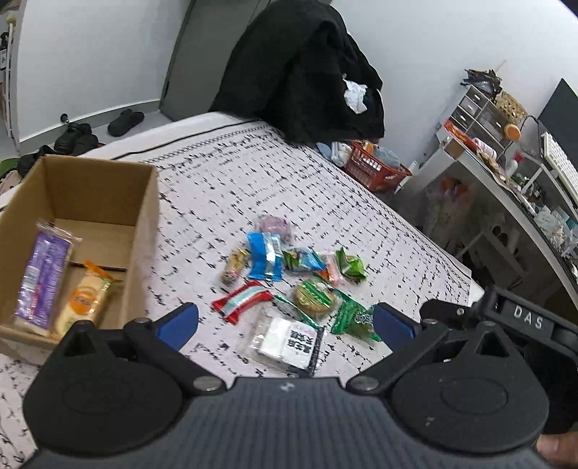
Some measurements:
**Would a finger opening of 5.7 centimeters be too small for the blue packet located at (263, 245)?**
no

**What displacement of the red packet located at (251, 293), in camera-frame left/right, up/down and forward/back, would make it coincide with the cardboard box located at (107, 202)? In cm, please.**
17.4 left, 10.4 up and 2.8 back

**Up or down in the image: which way must the orange-yellow packet located at (87, 298) move to reach the cardboard box located at (107, 202)?**
up

**Pick the cardboard box located at (107, 202) as your reference: is the blue packet located at (263, 245) to the left or to the right in the frame?**
right

**Relative to the red packet located at (251, 293), tell me if the orange-yellow packet located at (87, 298) is right or left in the image.**
left

**In camera depth, does carrying the orange-yellow packet located at (87, 298) to the red packet located at (251, 293) take it farther from the lens or closer to the lens?**
farther

**Relative to where the blue packet located at (263, 245) is, is the orange-yellow packet located at (87, 298) farther from the lens or closer to it?**
closer

